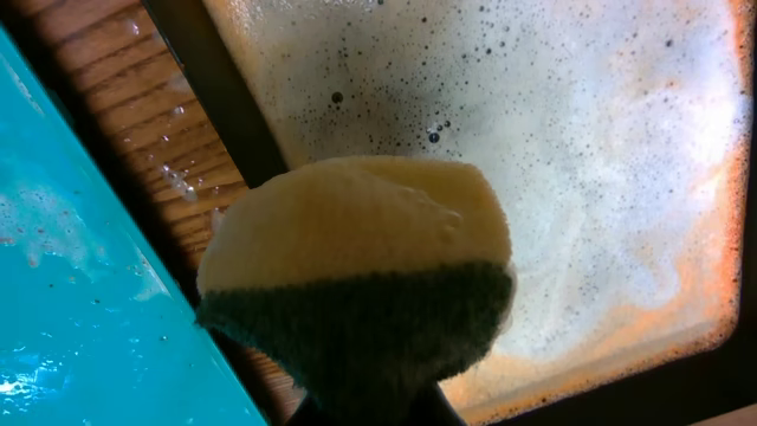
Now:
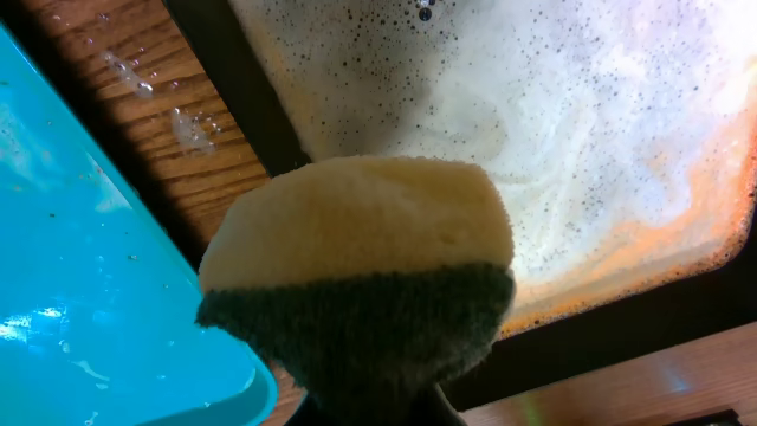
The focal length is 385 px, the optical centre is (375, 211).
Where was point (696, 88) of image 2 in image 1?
[670, 190]
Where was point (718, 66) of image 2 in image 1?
[687, 174]
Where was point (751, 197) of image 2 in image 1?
[735, 282]
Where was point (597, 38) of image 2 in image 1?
[581, 153]
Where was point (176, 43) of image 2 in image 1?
[222, 158]
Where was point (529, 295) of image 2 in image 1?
[534, 374]
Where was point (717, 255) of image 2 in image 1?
[712, 334]
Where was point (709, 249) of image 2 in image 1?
[703, 329]
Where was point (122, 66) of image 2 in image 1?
[174, 177]
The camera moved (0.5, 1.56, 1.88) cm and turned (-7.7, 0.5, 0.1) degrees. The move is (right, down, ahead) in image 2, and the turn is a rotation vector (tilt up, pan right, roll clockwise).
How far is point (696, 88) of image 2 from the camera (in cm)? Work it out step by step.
Match in image 1: (670, 190)
Lens distortion: small
Without the rotation = (670, 190) rotated by (7.7, -0.5, -0.1) degrees = (669, 137)
Parallax in y = 137 − 88 = 49 px
Pixels from centre = 137 − 211 = -74 px
Depth = (focal length × move down − pixels from centre × move ahead) / parallax = (385 × 1.56 − (-74) × 1.88) / 49 = (600.6 − (-139.12)) / 49 = 739.72 / 49 = 15.1 cm
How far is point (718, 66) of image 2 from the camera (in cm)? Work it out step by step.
Match in image 1: (687, 174)
Lens distortion: small
Without the rotation = (687, 174) rotated by (7.7, -0.5, -0.1) degrees = (688, 121)
Parallax in y = 121 − 66 = 55 px
Pixels from centre = 121 − 211 = -90 px
Depth = (focal length × move down − pixels from centre × move ahead) / parallax = (385 × 1.56 − (-90) × 1.88) / 55 = (600.6 − (-169.2)) / 55 = 769.8 / 55 = 14.0 cm
